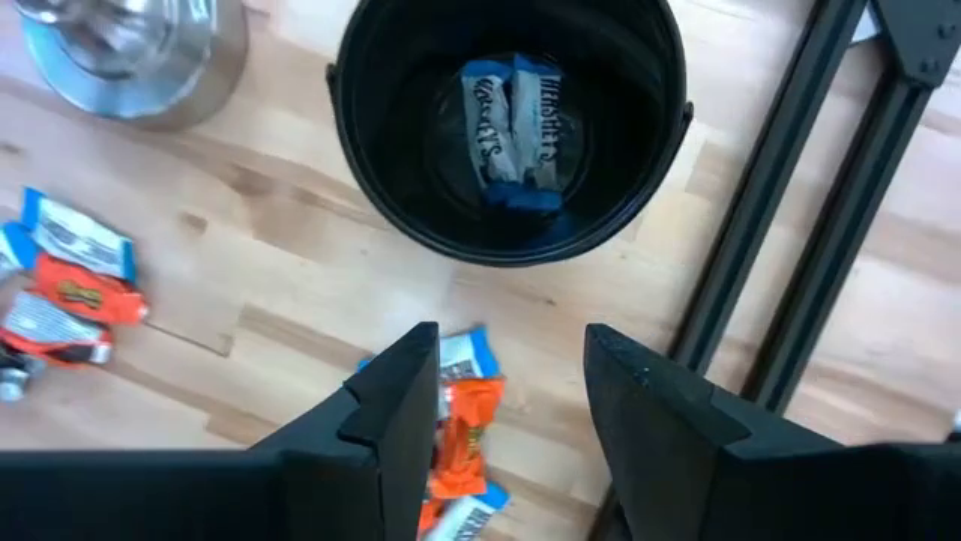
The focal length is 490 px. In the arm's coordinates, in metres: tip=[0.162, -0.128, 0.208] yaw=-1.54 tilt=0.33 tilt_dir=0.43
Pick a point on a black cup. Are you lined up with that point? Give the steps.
Black cup: at (608, 39)
Where the gripper would land: (539, 278)
Error right in the image ≈ 0.037 m
Error up in the image ≈ 0.133 m
Image right, in the arm's axes = (cos(yaw), sin(yaw)) = (cos(-1.54), sin(-1.54)) = (0.031, -1.000)
Image up, in the arm's axes = (-sin(yaw), cos(yaw)) = (1.000, 0.031)
Move = error right * image right + error up * image up = 0.037 * (0.031, -1.000) + 0.133 * (1.000, 0.031) = (0.134, -0.033) m
New position = tip + move = (0.162, -0.128) + (0.134, -0.033) = (0.296, -0.161) m
Distance to move = sqrt(0.134^2 + (-0.033)^2) = 0.138 m
Lined up (within 0.02 m)? 0.138 >= 0.02, so no
